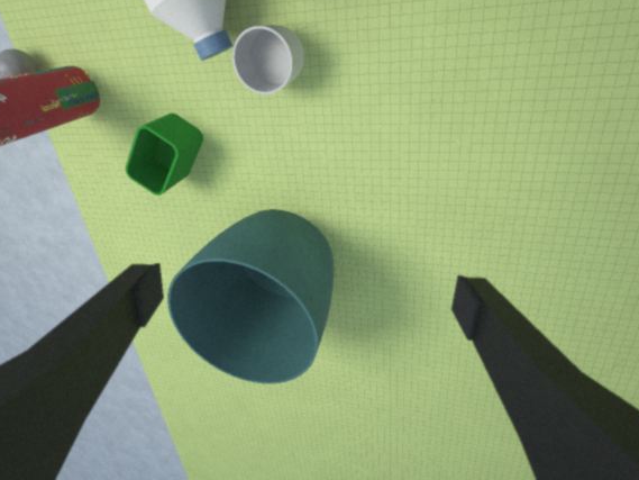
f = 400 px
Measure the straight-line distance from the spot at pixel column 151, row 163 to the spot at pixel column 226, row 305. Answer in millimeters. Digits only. 180
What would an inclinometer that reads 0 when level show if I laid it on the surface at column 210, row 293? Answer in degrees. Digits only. 84
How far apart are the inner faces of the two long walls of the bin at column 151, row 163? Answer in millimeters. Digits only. 42
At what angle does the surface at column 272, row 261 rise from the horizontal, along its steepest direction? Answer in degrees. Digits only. 89
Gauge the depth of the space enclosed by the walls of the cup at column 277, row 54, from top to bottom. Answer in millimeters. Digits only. 30
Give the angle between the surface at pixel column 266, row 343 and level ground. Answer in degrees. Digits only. 86
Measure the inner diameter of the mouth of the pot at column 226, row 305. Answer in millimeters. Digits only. 145
